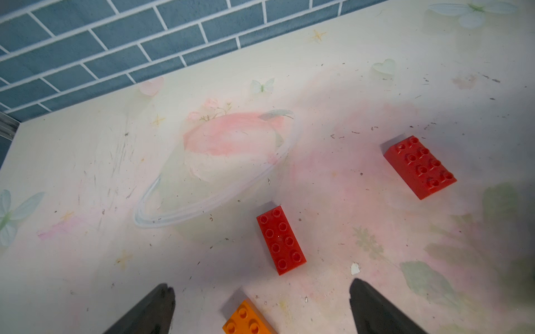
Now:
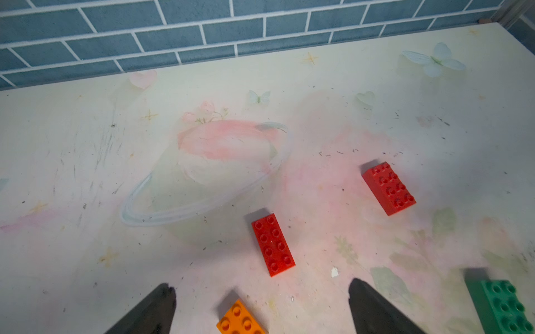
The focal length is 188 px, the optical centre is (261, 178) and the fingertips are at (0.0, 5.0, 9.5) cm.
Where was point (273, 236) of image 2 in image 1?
[280, 231]
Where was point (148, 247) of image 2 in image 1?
[158, 247]
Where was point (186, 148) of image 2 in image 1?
[191, 147]
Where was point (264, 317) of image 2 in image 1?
[275, 320]
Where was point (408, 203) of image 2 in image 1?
[446, 182]
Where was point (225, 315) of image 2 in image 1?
[231, 317]
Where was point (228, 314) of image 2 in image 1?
[234, 315]
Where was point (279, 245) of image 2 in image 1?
[286, 239]
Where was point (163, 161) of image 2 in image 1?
[170, 162]
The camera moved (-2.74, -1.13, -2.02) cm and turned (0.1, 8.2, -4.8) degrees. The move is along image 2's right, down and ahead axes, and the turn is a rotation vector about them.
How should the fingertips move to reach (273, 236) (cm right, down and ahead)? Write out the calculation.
In image 1: (280, 231)
Lens distortion: small
Without the rotation = (280, 231) rotated by (-0.1, -8.2, 4.8) degrees = (249, 231)
Disparity in x = 249 - 273 = -24 px
Pixels from centre = 249 - 261 = -12 px
Depth = (focal length * move right - pixels from centre * move ahead) / disparity = (188 * (-2.74) - (-12) * (-2.02)) / (-24) = (-515.12 - 24.24) / (-24) = -539.36 / (-24) = 22.5 cm
Right of the camera: about 1.4 cm
Down from the camera: about 6.5 cm
Offset = (right, down, depth) - fingertips = (1.4, 6.5, 22.5) - (0.0, 5.0, 9.5) = (1.4, 1.5, 13.0) cm
If I closed now, would that point be between the fingertips? no
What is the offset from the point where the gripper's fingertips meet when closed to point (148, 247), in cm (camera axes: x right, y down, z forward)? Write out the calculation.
In image 1: (158, 247)
Lens distortion: small
Without the rotation = (158, 247) rotated by (-0.1, -8.2, 4.8) degrees = (113, 243)
Disparity in x = 113 - 148 = -35 px
Pixels from centre = 113 - 261 = -148 px
Depth = (focal length * move right - pixels from centre * move ahead) / disparity = (188 * (-2.74) - (-148) * (-2.02)) / (-35) = (-515.12 - 298.96) / (-35) = -814.08 / (-35) = 23.3 cm
Right of the camera: about -14.0 cm
Down from the camera: about 7.9 cm
Offset = (right, down, depth) - fingertips = (-14.0, 7.9, 23.3) - (0.0, 5.0, 9.5) = (-14.0, 2.9, 13.8) cm
If I closed now, would that point be between the fingertips? no
